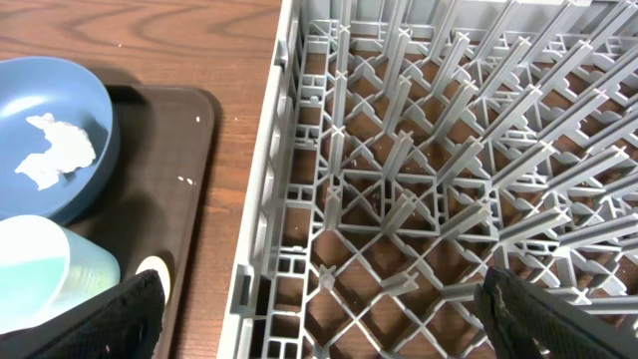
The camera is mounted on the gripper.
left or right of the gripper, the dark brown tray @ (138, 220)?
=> left
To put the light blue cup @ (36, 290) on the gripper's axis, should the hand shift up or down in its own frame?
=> down
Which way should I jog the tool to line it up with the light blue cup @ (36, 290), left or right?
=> left
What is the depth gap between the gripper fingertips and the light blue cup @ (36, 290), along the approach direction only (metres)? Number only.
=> 0.125
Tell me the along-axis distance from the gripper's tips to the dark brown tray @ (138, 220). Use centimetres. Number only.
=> 19.6
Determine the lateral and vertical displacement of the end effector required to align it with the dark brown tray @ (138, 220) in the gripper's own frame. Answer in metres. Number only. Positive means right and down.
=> -0.175, 0.098
